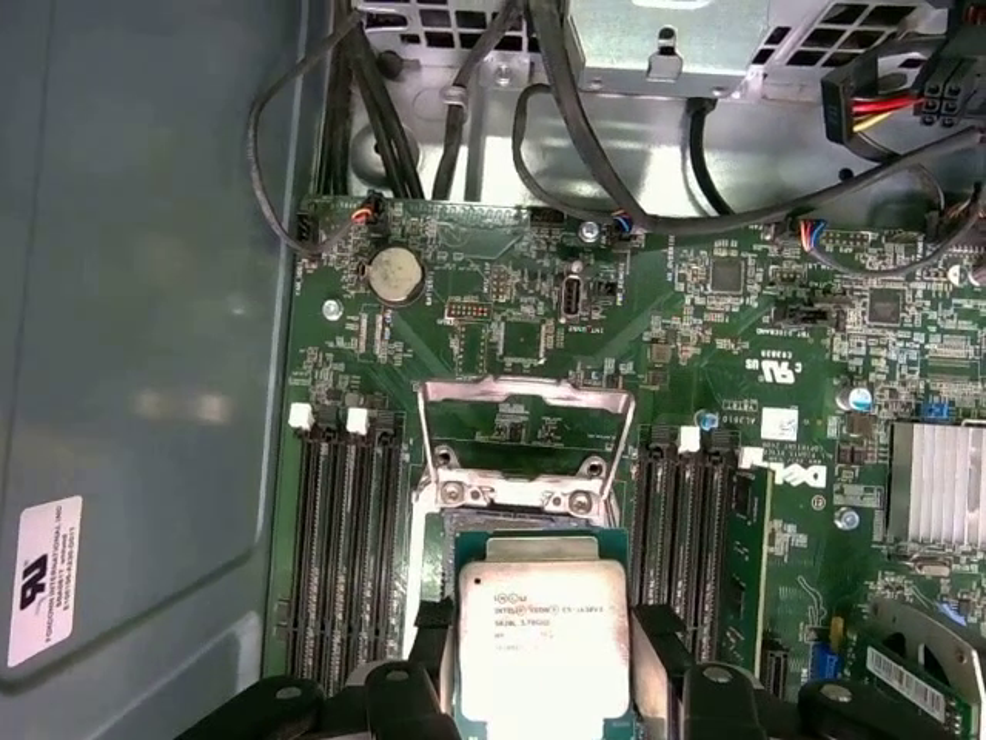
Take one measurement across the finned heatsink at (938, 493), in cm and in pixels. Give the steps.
Real size ≈ 4.1 cm
Endpoints: (937, 543), (940, 426)
Apparent size = √((940 - 937)² + (543 - 426)²) = 117 px
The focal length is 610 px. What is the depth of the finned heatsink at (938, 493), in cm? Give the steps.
Depth = focal length · real size / apparent size = 610 · 4.1 / 117 = 21.4 cm
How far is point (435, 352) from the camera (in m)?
0.23
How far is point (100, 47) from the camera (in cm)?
12.4
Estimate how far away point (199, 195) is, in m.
0.17
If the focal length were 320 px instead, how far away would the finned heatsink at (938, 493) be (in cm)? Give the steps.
Depth = focal length · real size / apparent size = 320 · 4.1 / 117 = 11.2 cm
